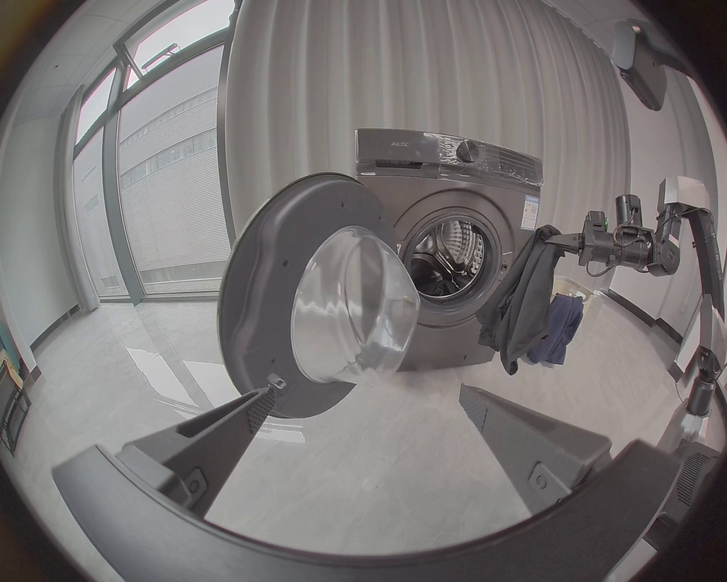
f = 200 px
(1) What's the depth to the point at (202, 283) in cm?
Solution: 130.5 centimetres
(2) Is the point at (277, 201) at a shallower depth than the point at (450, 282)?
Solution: yes
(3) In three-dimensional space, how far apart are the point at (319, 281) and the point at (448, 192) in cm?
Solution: 44.5 centimetres
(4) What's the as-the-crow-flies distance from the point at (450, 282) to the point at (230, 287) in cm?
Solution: 73.1 centimetres
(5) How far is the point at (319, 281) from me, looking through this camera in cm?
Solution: 25.8 centimetres
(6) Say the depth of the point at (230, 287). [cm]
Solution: 17.9 centimetres
